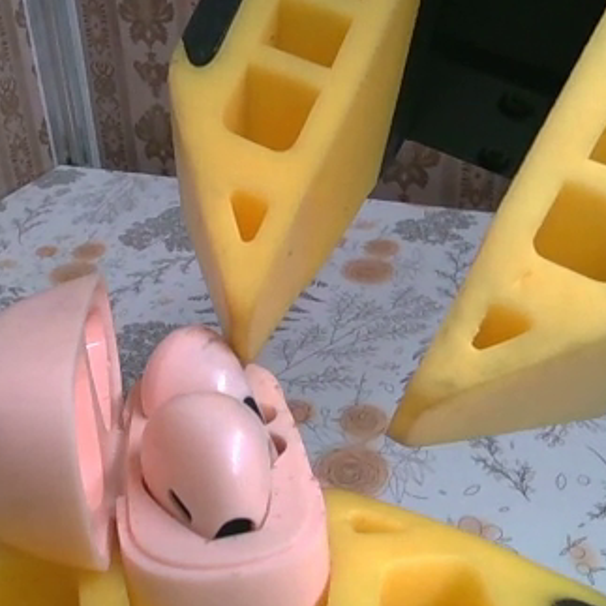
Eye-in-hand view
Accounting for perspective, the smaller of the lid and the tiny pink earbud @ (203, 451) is the tiny pink earbud.
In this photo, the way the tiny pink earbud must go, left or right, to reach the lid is left.
